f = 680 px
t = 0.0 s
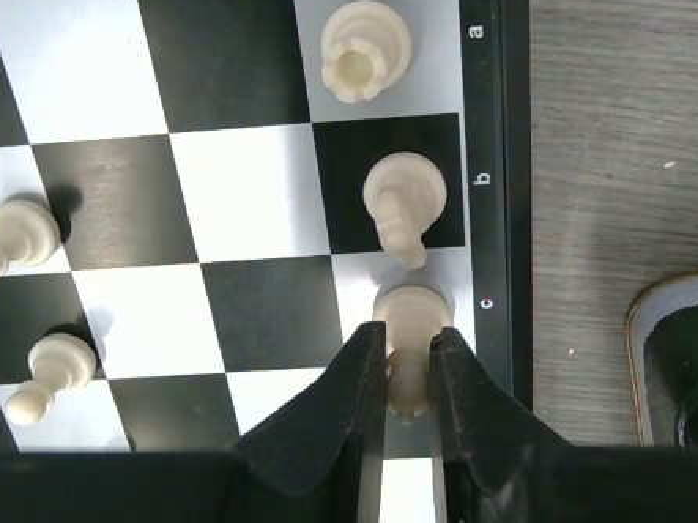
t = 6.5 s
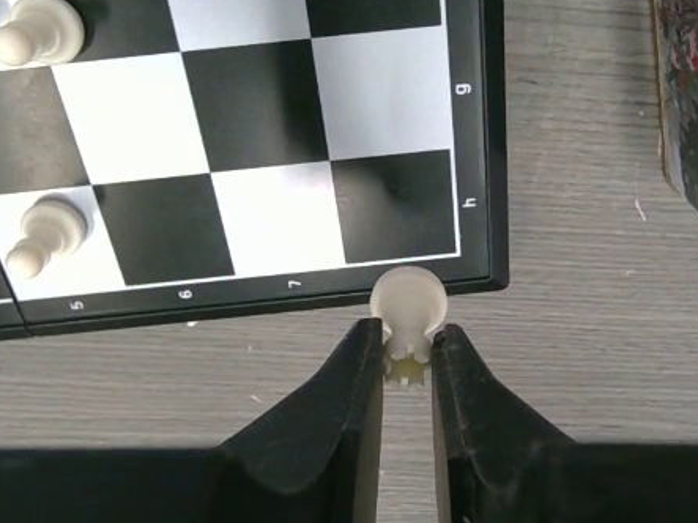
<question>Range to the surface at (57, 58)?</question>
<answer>about 164 millimeters</answer>
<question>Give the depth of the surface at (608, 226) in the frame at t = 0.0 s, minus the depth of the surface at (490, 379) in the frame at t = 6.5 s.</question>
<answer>62 millimeters</answer>
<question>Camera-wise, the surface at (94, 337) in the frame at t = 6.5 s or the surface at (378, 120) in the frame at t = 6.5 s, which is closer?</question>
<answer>the surface at (378, 120) in the frame at t = 6.5 s</answer>
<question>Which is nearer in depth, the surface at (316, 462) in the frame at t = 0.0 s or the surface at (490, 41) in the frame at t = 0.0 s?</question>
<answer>the surface at (316, 462) in the frame at t = 0.0 s</answer>
